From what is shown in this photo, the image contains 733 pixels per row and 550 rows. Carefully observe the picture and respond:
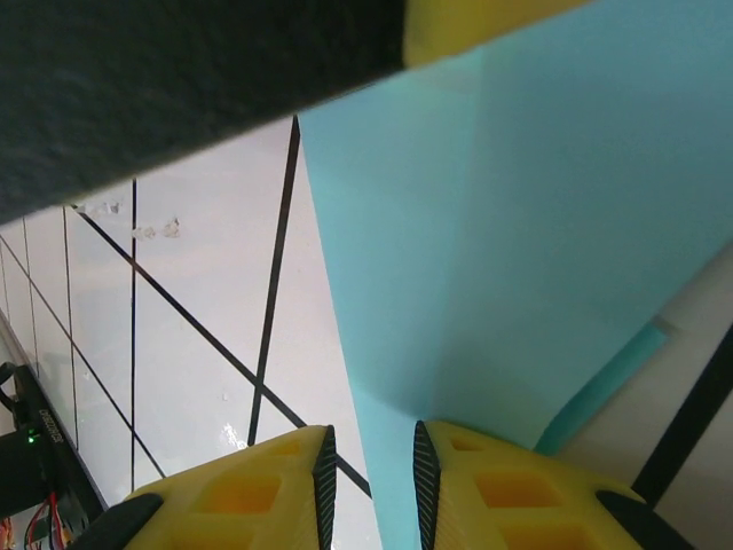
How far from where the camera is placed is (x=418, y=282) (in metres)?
0.098

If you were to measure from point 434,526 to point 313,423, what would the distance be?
0.199 feet

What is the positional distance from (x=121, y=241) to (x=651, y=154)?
0.212 meters

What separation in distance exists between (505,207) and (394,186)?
0.085 feet

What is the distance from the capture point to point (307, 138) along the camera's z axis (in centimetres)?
11.4

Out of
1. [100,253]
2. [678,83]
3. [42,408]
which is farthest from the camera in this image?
[42,408]

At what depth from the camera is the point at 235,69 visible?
23 mm

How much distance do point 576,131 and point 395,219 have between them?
40mm

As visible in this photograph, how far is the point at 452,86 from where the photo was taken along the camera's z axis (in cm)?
8.5

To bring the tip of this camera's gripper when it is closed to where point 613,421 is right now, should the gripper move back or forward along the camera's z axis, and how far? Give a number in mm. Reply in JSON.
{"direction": "back", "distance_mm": 18}

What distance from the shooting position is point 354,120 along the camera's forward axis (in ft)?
0.335

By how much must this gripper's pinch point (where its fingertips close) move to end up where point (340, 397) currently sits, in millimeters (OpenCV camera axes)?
(-9, -3, 28)

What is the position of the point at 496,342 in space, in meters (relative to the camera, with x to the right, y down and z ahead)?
(0.025, 0.012, 0.087)

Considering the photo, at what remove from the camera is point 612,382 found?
0.243 feet

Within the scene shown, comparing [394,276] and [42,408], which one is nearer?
[394,276]

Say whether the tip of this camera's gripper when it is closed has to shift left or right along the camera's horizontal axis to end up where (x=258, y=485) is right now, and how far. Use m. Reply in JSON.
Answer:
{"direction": "left", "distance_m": 0.019}

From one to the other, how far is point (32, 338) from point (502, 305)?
1.436 feet

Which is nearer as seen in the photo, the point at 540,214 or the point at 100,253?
the point at 540,214

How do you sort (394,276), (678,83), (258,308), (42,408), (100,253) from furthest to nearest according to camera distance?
(42,408)
(100,253)
(258,308)
(394,276)
(678,83)

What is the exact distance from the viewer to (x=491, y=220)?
0.275 feet

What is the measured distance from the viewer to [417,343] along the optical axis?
101 millimetres

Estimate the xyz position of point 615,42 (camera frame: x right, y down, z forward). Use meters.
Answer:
(0.037, -0.035, 0.066)

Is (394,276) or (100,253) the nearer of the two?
(394,276)

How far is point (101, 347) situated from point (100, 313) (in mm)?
22

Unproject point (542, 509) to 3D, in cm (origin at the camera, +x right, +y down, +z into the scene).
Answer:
(2.3, 3.0, 5.9)

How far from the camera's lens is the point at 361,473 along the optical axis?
0.121 metres

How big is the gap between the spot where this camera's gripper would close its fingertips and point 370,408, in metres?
0.021
